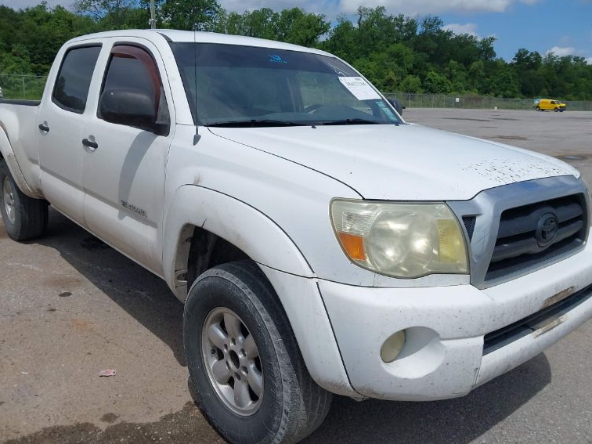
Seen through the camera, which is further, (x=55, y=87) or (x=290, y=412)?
(x=55, y=87)

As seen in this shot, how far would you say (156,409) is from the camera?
2.80m

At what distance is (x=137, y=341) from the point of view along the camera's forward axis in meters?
3.52

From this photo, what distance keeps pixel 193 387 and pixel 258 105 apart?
1.59 meters

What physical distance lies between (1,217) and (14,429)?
13.4 feet

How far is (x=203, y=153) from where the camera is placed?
8.72 feet

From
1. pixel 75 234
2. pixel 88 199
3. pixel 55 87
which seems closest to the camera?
pixel 88 199

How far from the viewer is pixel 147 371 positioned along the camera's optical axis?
3.16 m

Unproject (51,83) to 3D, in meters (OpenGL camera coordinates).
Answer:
(-1.98, 1.12, -4.58)

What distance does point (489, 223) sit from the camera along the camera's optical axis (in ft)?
6.89

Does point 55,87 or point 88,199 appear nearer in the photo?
point 88,199

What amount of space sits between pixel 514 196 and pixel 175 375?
202 cm

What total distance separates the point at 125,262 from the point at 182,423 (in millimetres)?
2554

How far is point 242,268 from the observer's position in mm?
2394

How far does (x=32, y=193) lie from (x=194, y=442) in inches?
126

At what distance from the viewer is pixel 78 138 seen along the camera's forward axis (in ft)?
12.5

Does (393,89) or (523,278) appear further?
(393,89)

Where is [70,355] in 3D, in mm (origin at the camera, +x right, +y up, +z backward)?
(-1319, -785, -3295)

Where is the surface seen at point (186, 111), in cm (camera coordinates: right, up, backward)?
(-57, 57, -293)

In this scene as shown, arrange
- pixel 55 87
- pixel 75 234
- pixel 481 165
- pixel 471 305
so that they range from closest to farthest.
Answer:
pixel 471 305, pixel 481 165, pixel 55 87, pixel 75 234

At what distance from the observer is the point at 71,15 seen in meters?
73.8

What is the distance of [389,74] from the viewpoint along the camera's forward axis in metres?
78.4

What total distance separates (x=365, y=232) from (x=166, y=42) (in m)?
1.94
